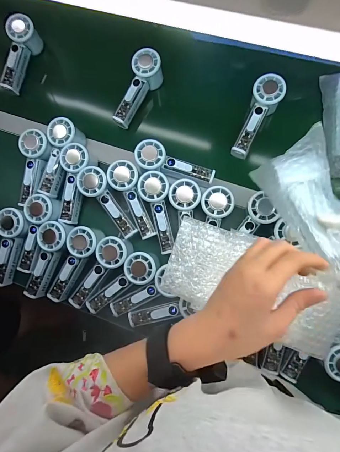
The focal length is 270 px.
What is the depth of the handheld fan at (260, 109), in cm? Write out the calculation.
Edges: (279, 75), (230, 153)
Physical size: about 17.7 cm
Size in pixels = sqrt((279 - 230)^2 + (153 - 75)^2) = 92 px
Depth = focal length * physical size / size in pixels = 270 * 17.7 / 92 = 51.9 cm
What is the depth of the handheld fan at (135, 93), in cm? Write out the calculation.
Edges: (152, 48), (125, 129)
Physical size: about 17.6 cm
Size in pixels = sqrt((152 - 125)^2 + (129 - 48)^2) = 85 px
Depth = focal length * physical size / size in pixels = 270 * 17.6 / 85 = 55.9 cm
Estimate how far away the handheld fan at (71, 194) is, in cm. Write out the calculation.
Edges: (78, 143), (62, 222)
Physical size: about 16.3 cm
Size in pixels = sqrt((78 - 62)^2 + (222 - 143)^2) = 81 px
Depth = focal length * physical size / size in pixels = 270 * 16.3 / 81 = 54.3 cm
